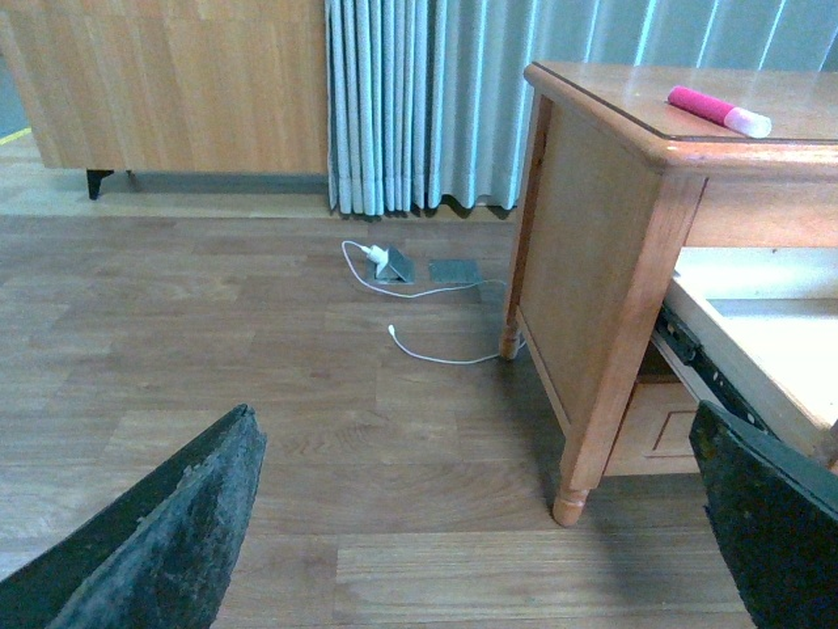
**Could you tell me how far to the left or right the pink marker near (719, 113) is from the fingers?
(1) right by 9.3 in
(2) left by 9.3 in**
(1) right by 9.3 in

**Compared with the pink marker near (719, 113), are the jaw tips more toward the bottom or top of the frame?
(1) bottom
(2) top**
(1) bottom

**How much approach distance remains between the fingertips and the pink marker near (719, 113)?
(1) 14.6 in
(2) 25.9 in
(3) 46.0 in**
(1) 14.6 in

